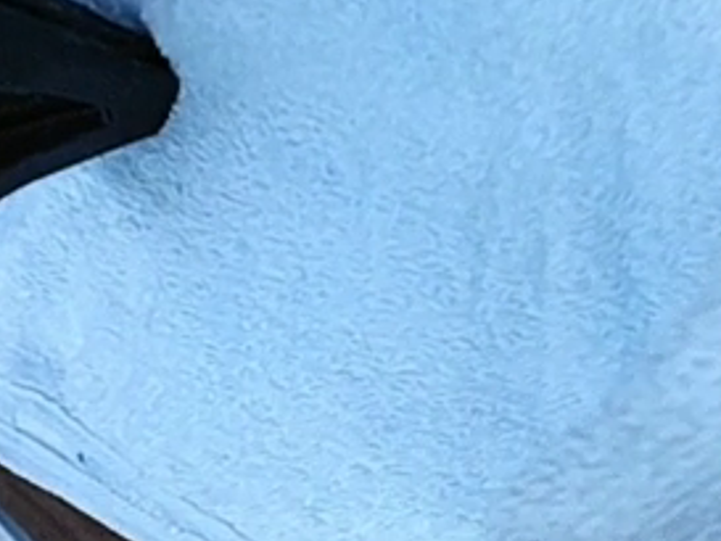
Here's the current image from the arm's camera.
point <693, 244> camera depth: 12 cm
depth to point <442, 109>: 14 cm
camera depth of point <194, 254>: 18 cm
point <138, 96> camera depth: 17 cm
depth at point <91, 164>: 19 cm
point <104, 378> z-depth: 20 cm
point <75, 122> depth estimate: 18 cm
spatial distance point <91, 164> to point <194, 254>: 4 cm
